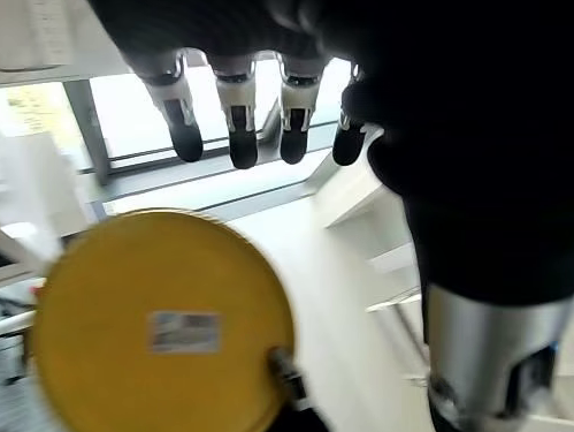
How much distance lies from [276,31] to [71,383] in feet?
0.859

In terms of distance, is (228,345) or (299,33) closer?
(299,33)

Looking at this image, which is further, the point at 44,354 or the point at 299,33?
the point at 44,354

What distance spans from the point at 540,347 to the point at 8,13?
111.7cm

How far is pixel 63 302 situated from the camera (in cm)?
25.1

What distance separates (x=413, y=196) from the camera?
0.060 metres

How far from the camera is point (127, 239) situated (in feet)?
0.928

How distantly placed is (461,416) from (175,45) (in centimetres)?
10.5

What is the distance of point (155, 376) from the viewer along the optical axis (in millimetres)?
262

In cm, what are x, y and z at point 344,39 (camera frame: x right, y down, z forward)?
(1.0, -3.0, 6.2)

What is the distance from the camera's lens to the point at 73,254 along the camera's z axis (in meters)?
0.264

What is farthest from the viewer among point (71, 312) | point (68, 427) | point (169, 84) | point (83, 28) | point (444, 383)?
point (83, 28)

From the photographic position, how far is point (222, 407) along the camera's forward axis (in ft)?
0.897

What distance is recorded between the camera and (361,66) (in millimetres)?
62

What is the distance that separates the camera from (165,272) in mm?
288

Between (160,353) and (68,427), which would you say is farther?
(160,353)

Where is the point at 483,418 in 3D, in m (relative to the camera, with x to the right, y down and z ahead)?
(0.039, 0.040, 0.069)

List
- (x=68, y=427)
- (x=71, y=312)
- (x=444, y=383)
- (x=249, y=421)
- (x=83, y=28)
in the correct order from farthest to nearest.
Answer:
(x=83, y=28)
(x=249, y=421)
(x=71, y=312)
(x=68, y=427)
(x=444, y=383)

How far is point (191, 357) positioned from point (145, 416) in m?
0.049

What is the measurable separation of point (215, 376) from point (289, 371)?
0.059 metres

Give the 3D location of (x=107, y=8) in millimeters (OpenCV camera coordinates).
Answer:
(-39, -45, 80)

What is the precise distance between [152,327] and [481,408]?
25.2 cm

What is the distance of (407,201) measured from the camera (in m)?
0.062
